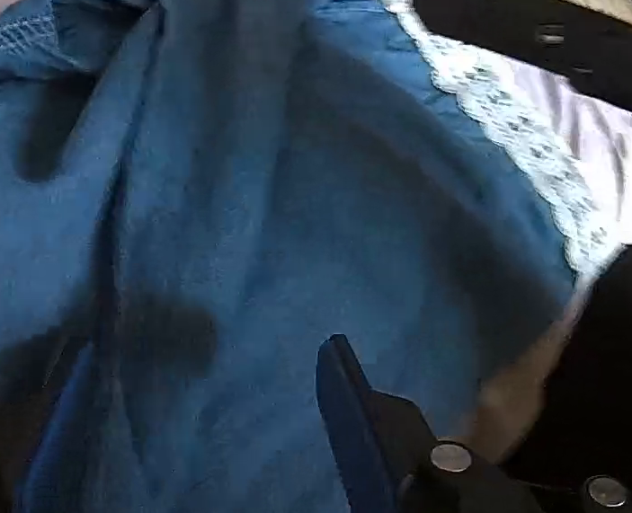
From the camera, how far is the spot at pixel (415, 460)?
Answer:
83 mm.
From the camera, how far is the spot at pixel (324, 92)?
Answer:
217 mm.
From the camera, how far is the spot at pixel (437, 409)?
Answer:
183 mm.
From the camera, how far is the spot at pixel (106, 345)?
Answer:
128 mm.
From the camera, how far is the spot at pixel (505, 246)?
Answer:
240 mm.
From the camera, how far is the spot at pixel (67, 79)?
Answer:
150 mm.
